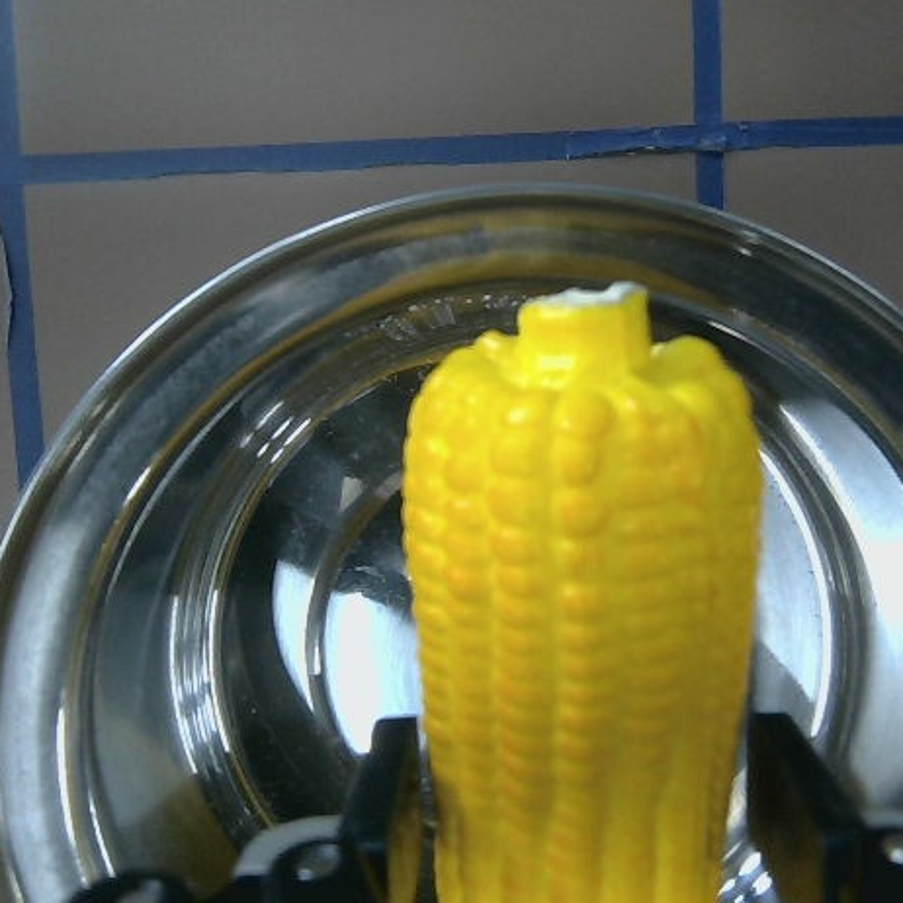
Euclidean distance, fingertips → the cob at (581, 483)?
2.3 in
